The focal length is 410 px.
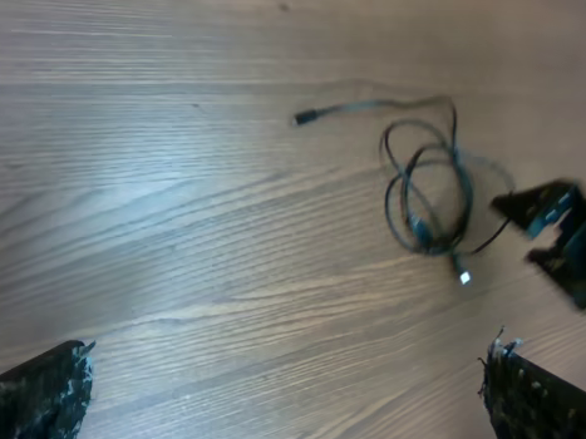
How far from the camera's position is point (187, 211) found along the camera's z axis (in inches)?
15.40

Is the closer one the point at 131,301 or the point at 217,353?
the point at 131,301

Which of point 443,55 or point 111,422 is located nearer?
point 111,422

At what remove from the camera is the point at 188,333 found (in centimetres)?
38.7

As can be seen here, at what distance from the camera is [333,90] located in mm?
472

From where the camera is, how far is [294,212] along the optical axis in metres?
0.443

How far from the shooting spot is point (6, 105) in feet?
1.075

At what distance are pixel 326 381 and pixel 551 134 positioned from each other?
54.2cm

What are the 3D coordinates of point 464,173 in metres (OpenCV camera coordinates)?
(0.239, -0.064, 0.567)

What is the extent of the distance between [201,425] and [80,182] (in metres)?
0.253

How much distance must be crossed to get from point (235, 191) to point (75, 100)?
0.161 metres

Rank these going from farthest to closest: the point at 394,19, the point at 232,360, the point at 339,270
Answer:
the point at 394,19, the point at 339,270, the point at 232,360

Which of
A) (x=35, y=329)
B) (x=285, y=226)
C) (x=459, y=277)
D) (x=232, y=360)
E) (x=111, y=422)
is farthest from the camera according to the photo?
(x=459, y=277)

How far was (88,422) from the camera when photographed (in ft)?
1.135

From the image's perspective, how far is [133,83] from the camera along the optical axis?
1.222 feet

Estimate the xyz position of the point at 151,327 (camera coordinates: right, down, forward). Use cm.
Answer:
(-13.0, 9.9, 37.2)

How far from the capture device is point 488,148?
591 millimetres

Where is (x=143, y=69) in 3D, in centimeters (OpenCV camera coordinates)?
(-13.8, -13.9, 37.7)

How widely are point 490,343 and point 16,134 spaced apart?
0.616 m

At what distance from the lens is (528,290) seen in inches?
24.48

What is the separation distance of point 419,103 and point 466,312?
11.44 inches

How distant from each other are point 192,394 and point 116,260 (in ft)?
0.482

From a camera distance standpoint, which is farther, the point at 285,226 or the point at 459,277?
the point at 459,277
